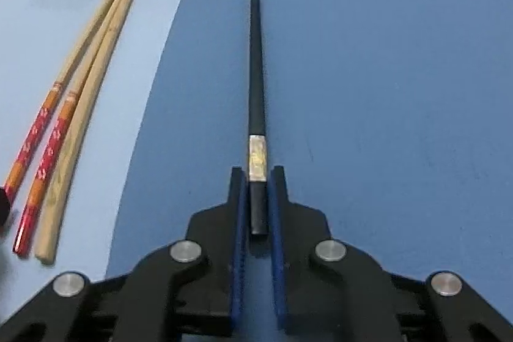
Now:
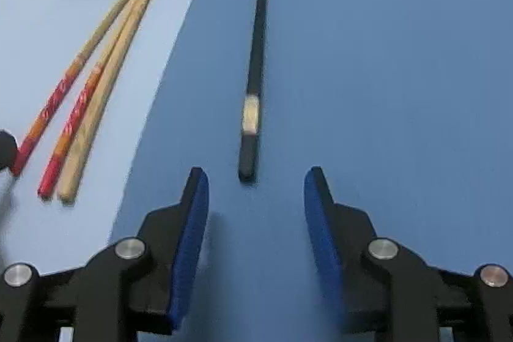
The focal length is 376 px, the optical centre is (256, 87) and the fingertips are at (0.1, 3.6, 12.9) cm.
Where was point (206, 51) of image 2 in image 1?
[194, 77]
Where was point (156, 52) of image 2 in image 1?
[138, 74]
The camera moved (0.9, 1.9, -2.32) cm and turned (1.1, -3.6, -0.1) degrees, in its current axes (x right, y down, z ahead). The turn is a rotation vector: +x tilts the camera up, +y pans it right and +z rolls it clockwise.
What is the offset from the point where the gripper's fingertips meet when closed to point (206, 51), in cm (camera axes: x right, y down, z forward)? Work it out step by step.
Match in image 1: (194, 77)
Lens distortion: small
Corrected for the turn = (194, 77) rotated by (-1.1, 3.6, 0.1) degrees = (218, 84)
Shift in y = 84 - 51 = 33 px
Pixels from centre = 84 - 87 = -3 px
Depth = (focal length × move down - pixels from centre × move ahead) / shift = (376 × 1.9 - (-3) × (-2.32)) / 33 = (714.4 - 6.96) / 33 = 707.44 / 33 = 21.4 cm
Right of the camera = (x - centre x) × depth / focal length = (206 - 256) × 21.4 / 376 = -2.8 cm
Down from the camera = (y - centre y) × depth / focal length = (51 - 87) × 21.4 / 376 = -2.0 cm
Offset = (right, down, depth) - fingertips = (-2.8, -2.0, 21.4) - (0.1, 3.6, 12.9) = (-2.9, -5.6, 8.5) cm
Between the fingers? no
